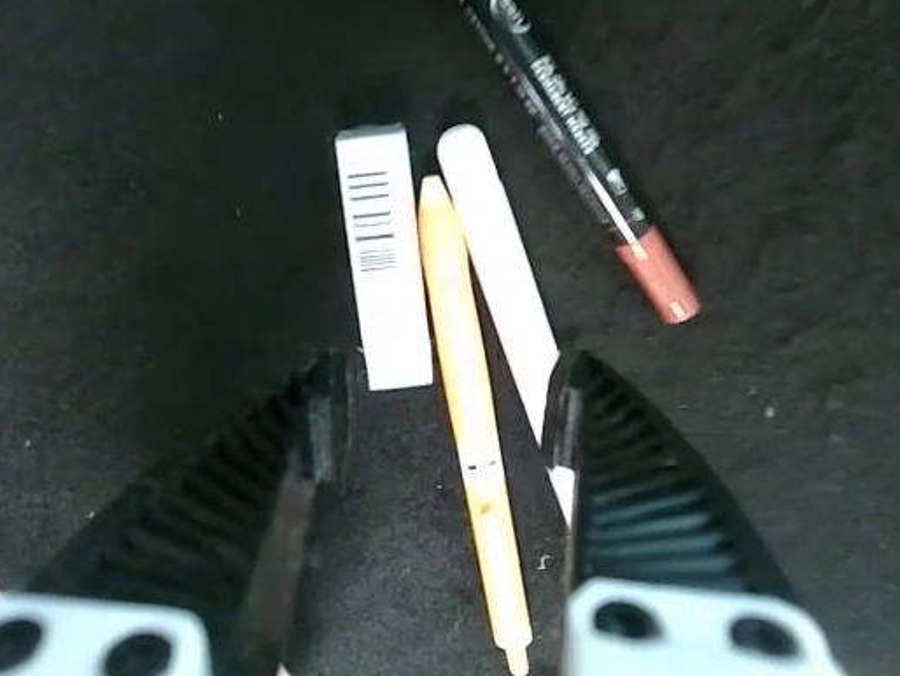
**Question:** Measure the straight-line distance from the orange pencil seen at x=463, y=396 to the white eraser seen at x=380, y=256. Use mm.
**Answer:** 44 mm

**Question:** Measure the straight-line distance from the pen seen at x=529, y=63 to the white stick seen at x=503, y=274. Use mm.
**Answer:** 50 mm

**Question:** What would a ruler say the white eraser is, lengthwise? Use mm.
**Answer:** 66 mm

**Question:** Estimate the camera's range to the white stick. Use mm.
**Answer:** 194 mm

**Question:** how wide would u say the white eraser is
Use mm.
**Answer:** 16 mm

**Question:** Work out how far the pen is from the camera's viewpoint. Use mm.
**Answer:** 179 mm

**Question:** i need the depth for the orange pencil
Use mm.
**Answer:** 202 mm

